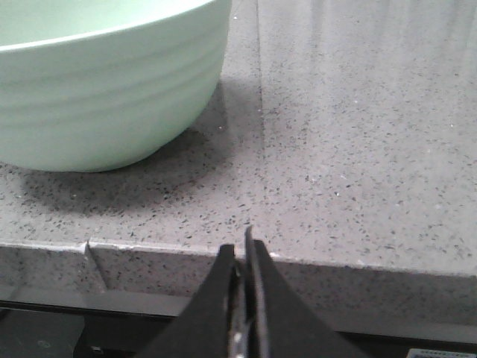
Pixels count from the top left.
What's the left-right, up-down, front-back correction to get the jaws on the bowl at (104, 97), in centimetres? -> 6.2 cm left / 4.4 cm up / 6.6 cm forward
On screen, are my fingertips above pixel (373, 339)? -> yes
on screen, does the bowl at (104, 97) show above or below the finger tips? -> above
